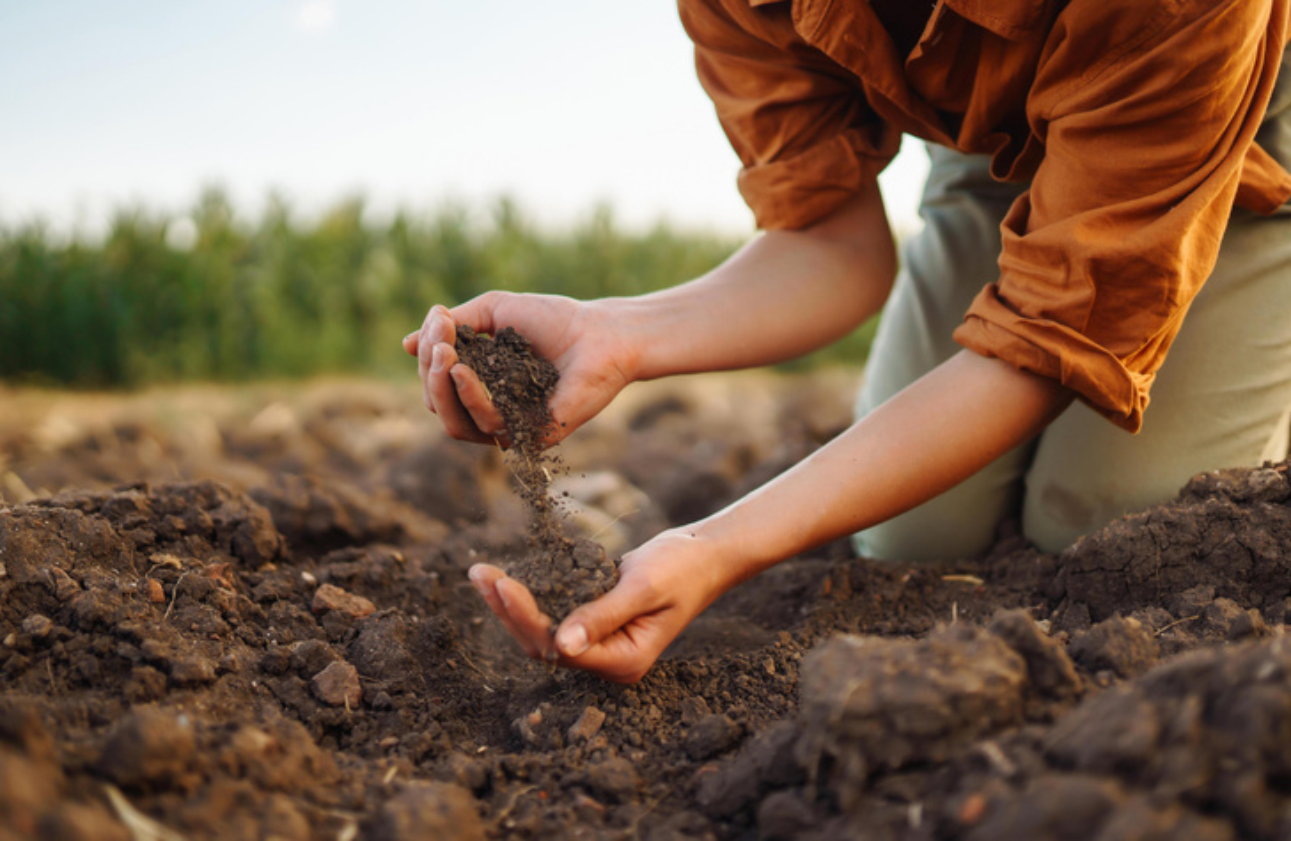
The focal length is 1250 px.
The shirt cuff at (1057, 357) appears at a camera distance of 0.86 meters.
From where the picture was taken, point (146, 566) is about 0.95 meters away.
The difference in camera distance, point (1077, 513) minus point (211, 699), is 0.33 meters.
